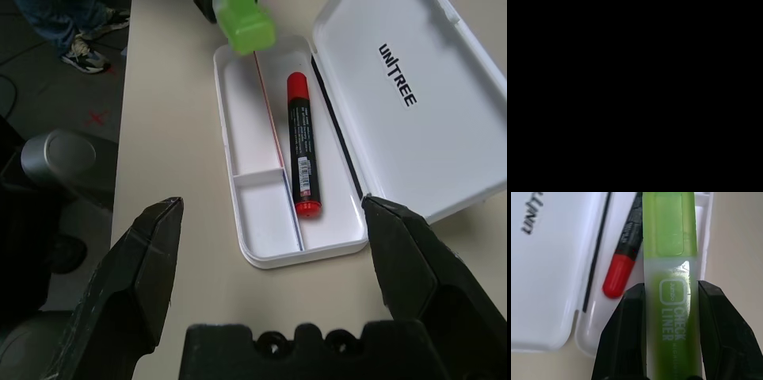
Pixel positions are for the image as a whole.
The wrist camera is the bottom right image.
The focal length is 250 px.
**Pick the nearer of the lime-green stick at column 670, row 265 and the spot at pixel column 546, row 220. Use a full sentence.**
Of the lime-green stick at column 670, row 265 and the spot at pixel column 546, row 220, nearest the camera position is the lime-green stick at column 670, row 265.

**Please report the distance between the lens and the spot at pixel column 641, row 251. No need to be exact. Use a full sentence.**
The spot at pixel column 641, row 251 lies at roughly 20 centimetres from the camera.

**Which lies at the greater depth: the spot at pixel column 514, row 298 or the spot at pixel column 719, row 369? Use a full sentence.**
Seen from the camera, of the spot at pixel column 514, row 298 and the spot at pixel column 719, row 369 the further one is the spot at pixel column 514, row 298.

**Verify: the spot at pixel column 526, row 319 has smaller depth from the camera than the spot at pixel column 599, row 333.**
Yes.

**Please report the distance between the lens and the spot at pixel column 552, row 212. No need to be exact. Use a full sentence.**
The range from the camera to the spot at pixel column 552, row 212 is 17 centimetres.

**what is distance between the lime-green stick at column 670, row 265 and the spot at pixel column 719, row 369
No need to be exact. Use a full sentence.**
Measured in 3D, the distance from the lime-green stick at column 670, row 265 to the spot at pixel column 719, row 369 is 5 centimetres.

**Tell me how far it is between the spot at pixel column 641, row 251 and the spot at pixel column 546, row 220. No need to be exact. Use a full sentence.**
From the spot at pixel column 641, row 251 to the spot at pixel column 546, row 220 it is 7 centimetres.

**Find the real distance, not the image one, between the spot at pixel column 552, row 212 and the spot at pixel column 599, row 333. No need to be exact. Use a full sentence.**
A straight line from the spot at pixel column 552, row 212 to the spot at pixel column 599, row 333 would be 9 centimetres long.

